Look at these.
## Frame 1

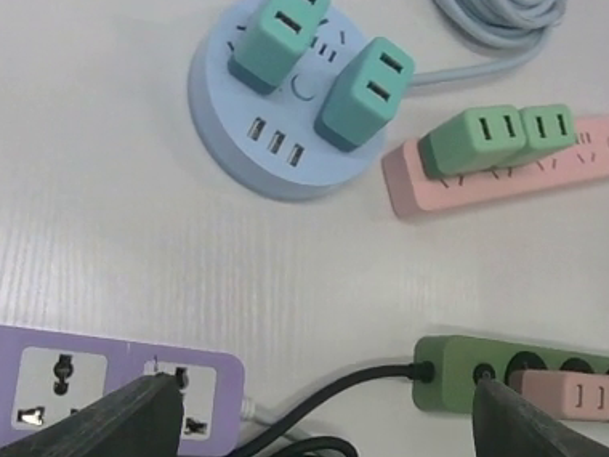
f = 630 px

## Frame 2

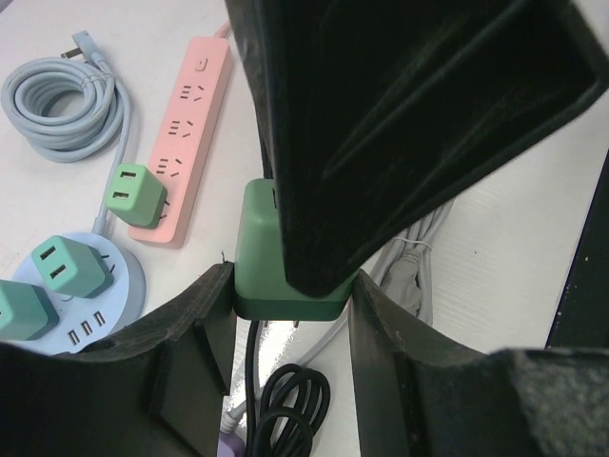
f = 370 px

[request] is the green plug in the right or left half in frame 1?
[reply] right
